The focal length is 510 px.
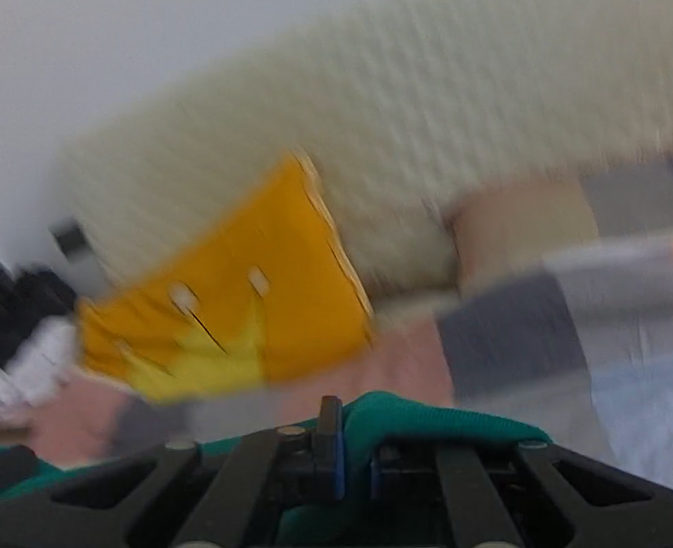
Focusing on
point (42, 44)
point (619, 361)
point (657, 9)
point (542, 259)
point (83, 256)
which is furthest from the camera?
point (83, 256)

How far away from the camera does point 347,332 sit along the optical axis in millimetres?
681

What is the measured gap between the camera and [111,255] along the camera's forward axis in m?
1.026

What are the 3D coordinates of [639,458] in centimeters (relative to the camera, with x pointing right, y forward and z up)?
(25.9, 35.9, -15.6)

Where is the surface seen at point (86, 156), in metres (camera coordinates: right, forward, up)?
(-0.525, 0.957, 0.247)

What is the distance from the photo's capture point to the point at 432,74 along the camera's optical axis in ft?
2.454

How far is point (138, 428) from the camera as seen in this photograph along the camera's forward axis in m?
0.640

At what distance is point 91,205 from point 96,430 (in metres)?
0.531

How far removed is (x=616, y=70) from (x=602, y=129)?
101 mm

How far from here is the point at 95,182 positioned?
973mm

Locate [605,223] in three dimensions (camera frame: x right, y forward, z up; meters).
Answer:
(0.336, 0.571, 0.065)

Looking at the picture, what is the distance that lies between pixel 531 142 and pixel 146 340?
0.702 metres

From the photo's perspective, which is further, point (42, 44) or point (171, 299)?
point (42, 44)

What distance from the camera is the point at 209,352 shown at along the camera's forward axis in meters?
0.745

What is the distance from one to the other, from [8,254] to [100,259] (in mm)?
496

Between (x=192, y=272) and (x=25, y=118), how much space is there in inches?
28.08

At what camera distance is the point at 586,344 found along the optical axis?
47.3cm

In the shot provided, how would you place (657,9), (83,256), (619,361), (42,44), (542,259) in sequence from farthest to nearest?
(83,256)
(42,44)
(657,9)
(542,259)
(619,361)

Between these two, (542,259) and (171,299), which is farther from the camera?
(171,299)

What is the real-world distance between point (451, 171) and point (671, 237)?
38.8cm

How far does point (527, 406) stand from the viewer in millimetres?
453

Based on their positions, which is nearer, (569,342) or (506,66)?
(569,342)

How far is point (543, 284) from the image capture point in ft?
1.687
